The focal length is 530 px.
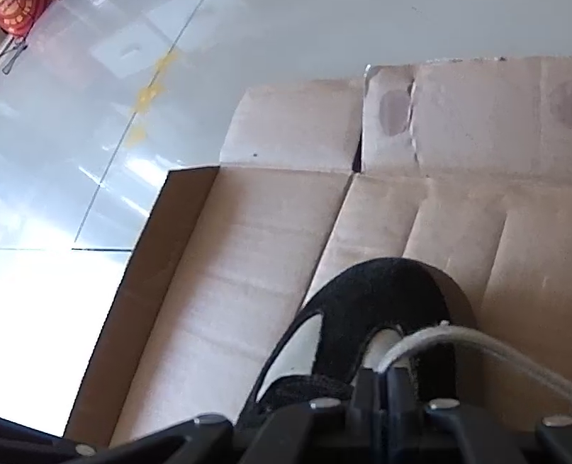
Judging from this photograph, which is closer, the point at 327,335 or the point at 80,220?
the point at 327,335

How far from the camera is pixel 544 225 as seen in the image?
0.221m

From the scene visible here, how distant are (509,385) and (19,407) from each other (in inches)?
18.16

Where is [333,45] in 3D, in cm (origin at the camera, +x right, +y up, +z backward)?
(3.4, 14.8, -40.2)

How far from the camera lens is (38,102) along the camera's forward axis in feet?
3.154

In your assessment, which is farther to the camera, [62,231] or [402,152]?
[62,231]

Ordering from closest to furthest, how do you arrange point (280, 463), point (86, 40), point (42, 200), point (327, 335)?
point (280, 463)
point (327, 335)
point (42, 200)
point (86, 40)

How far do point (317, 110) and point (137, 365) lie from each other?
21.6 cm

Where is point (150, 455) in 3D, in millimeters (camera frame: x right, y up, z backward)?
(-24, -36, -81)

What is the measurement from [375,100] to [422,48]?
0.076m

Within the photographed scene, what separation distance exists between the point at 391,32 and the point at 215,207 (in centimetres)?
18.1

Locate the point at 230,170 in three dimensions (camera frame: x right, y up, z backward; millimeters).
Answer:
(-42, 45, -387)

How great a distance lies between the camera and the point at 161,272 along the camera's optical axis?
0.375 metres

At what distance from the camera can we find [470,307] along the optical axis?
0.211m

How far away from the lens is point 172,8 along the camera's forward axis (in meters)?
0.702

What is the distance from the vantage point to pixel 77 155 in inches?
25.26

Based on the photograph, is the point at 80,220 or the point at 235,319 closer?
the point at 235,319

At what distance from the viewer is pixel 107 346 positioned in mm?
356

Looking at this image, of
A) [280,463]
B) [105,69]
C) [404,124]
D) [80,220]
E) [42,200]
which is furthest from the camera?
[105,69]

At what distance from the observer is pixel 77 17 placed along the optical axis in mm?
1185

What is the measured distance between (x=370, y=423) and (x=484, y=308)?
13.9 cm

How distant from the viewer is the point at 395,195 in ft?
0.931

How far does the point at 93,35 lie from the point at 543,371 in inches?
39.13
